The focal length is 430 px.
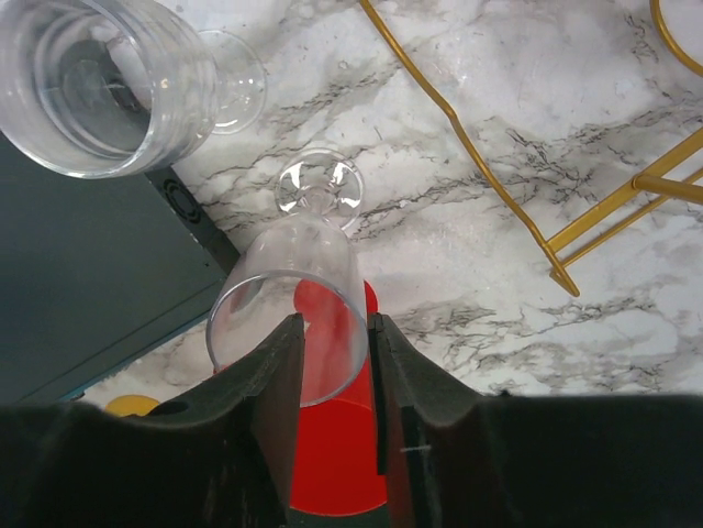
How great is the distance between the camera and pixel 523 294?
374 mm

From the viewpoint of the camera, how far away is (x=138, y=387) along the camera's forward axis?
40.5cm

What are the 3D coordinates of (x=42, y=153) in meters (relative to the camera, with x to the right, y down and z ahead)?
(-0.109, -0.040, 0.148)

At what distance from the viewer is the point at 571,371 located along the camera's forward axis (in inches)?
16.04

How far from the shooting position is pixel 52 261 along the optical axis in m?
0.31

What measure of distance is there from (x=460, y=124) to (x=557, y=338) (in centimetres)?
22.2

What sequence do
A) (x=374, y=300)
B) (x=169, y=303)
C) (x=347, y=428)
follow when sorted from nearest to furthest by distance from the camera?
(x=347, y=428), (x=169, y=303), (x=374, y=300)

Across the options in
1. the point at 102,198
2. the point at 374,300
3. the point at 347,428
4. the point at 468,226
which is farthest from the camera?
the point at 374,300

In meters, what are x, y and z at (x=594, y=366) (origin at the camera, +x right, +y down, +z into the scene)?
(0.228, 0.095, 0.406)

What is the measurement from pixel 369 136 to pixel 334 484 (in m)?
0.23

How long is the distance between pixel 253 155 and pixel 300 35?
90 millimetres

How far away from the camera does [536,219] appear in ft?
1.14

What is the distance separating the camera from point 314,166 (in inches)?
12.88

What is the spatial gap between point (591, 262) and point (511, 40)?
0.627ft

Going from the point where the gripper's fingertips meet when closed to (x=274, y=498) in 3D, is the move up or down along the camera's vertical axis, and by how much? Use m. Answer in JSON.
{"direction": "down", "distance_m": 0.029}

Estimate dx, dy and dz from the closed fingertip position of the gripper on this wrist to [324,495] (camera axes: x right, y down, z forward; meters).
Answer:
(-0.011, 0.109, 0.092)

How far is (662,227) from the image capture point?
352 mm

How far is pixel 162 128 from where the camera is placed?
0.15 metres

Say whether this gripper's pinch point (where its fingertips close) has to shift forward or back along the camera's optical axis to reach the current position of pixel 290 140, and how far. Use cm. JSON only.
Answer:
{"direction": "forward", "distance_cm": 17.0}

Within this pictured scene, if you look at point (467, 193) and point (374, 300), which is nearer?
point (467, 193)

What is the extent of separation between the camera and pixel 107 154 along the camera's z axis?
16.7 cm

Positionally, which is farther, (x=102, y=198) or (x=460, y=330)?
(x=460, y=330)

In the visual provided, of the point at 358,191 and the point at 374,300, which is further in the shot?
the point at 374,300

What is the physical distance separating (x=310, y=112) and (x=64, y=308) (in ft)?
0.78

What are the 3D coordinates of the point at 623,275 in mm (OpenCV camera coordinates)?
(232, 7, 369)

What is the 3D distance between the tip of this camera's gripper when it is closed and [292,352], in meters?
0.04

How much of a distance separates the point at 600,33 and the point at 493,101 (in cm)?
8.2
